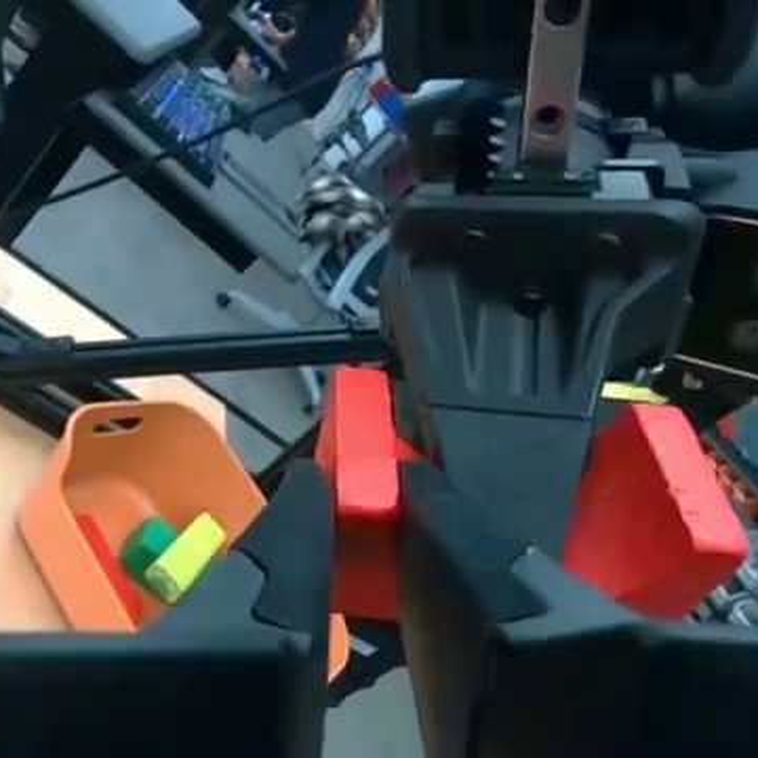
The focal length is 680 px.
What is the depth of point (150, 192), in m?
0.883
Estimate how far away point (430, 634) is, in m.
0.080
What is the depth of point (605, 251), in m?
0.135
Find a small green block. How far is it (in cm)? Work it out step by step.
Pixel: (154, 535)
Edges: (128, 572), (164, 520)
Span in the image = √((164 - 128)² + (572 - 520)²) = 63 px
Real span ≈ 3.9 cm
Distance = focal length × real span / span in the image = 680 × 3.9 / 63 = 42.1 cm
